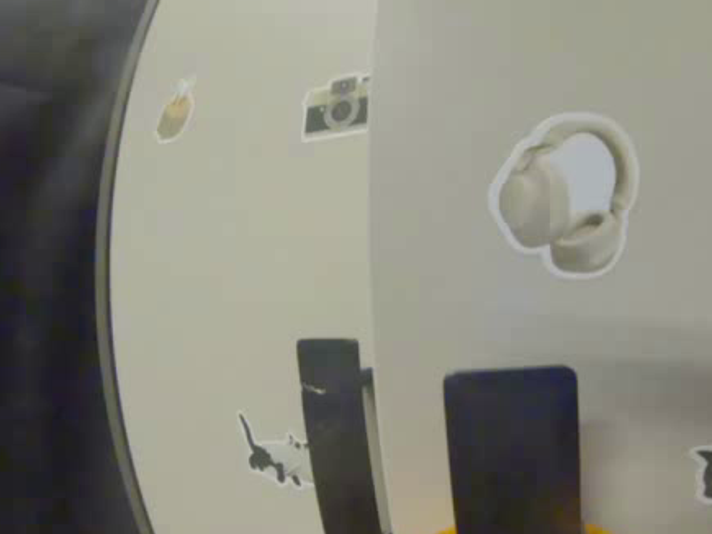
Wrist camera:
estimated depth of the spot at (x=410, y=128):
18 centimeters
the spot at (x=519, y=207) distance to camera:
16 centimeters
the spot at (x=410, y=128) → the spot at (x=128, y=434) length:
26 centimeters
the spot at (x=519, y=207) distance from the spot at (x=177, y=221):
19 centimeters
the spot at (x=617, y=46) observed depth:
15 centimeters
